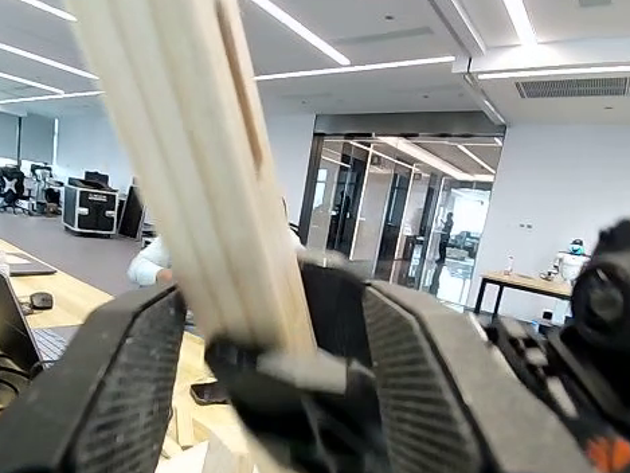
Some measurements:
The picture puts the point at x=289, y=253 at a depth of 10.6 cm.
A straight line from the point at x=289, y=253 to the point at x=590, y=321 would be 12.4 cm long.
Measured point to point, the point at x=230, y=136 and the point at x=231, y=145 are 0.2 cm apart.
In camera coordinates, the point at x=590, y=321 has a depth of 15.9 cm.
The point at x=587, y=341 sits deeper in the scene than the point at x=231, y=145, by 7.8 cm.
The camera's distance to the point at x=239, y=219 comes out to 9.0 cm.
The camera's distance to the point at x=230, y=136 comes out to 8.4 cm.
